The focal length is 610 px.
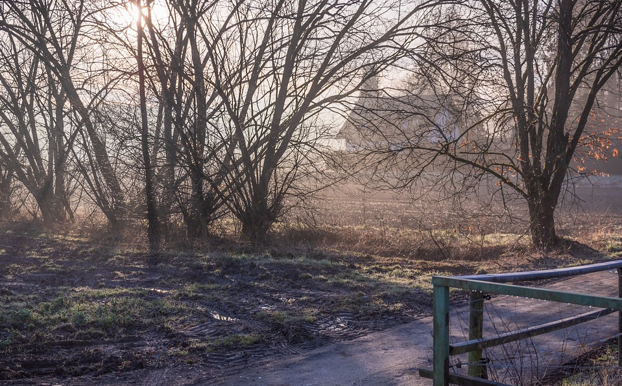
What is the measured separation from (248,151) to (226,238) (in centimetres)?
242

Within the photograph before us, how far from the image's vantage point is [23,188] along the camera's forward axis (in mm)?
23656

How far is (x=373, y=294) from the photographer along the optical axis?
9.26 meters

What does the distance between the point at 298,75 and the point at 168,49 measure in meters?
3.30

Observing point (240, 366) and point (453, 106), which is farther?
point (453, 106)

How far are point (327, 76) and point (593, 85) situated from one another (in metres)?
6.32

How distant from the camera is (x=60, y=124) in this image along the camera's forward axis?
68.8 ft

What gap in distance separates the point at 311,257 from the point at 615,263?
8935mm

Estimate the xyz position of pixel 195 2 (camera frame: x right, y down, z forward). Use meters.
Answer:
(-2.86, -4.72, 15.12)

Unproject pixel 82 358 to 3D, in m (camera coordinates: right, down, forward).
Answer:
(-2.22, 1.61, 5.85)

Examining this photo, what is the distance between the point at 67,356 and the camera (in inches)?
231

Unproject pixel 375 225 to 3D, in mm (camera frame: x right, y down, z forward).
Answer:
(2110, 1061, 20237)

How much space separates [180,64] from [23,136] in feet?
33.8

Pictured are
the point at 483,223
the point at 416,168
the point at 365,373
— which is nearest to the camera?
the point at 365,373

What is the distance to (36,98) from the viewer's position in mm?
17657

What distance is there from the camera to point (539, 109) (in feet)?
47.7

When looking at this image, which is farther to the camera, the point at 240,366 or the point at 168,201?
the point at 168,201

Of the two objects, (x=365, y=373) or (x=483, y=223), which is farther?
(x=483, y=223)

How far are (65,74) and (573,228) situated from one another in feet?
58.2

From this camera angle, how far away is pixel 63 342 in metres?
6.26

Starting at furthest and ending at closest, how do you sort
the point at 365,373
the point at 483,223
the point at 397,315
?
1. the point at 483,223
2. the point at 397,315
3. the point at 365,373

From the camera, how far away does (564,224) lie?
2365 cm

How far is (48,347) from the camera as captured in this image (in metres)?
6.12
